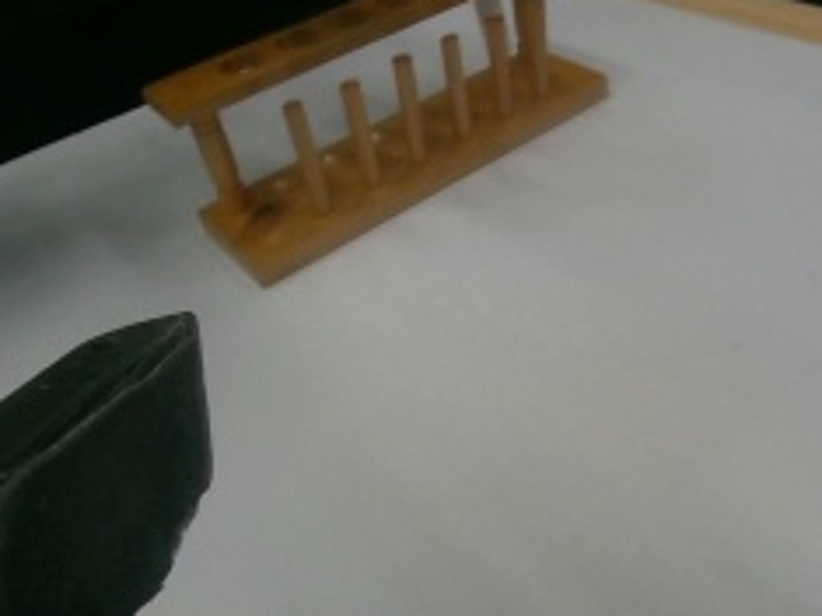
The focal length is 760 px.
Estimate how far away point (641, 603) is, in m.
0.23
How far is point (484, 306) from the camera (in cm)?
33.8
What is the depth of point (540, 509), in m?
0.26
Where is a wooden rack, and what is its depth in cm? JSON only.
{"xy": [281, 222], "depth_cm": 37.9}
